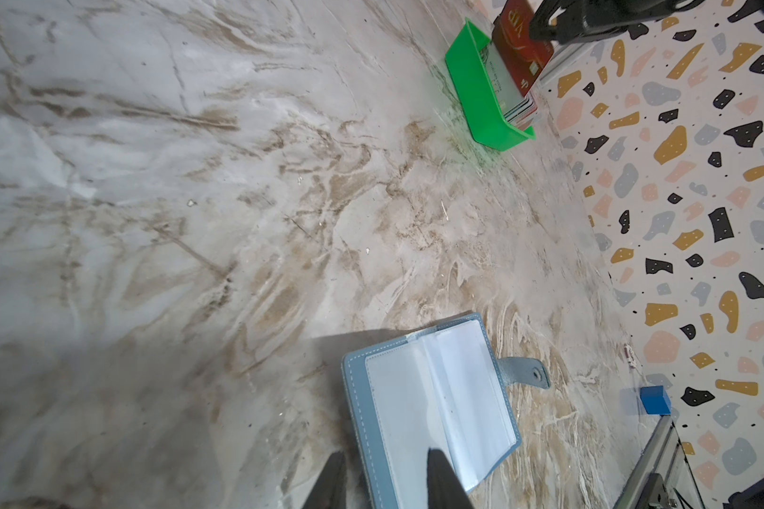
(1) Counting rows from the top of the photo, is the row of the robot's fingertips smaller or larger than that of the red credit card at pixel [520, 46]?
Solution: Larger
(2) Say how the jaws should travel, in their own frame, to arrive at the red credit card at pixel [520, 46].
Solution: Right: 14.9 cm, up: 15.2 cm, forward: 36.8 cm
